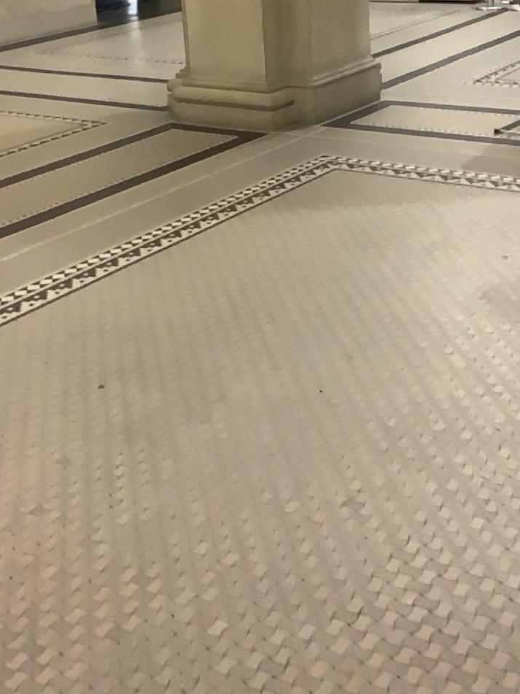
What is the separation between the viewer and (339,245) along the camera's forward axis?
440 cm

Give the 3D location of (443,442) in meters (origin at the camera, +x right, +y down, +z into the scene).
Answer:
(0.47, 0.24, 3.02)

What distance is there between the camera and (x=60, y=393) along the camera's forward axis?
11.2ft

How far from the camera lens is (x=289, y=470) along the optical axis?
9.68ft

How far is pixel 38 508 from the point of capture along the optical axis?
286 centimetres

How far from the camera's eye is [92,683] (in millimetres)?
2292

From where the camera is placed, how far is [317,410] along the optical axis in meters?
3.23

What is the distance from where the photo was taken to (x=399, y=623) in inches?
94.2

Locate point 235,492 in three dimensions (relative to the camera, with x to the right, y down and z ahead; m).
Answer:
(-0.06, 0.34, 2.87)

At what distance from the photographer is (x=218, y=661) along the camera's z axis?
232 centimetres

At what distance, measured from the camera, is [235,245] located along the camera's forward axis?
176 inches

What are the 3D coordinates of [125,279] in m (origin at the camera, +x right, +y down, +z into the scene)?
(-0.49, -0.25, 4.24)
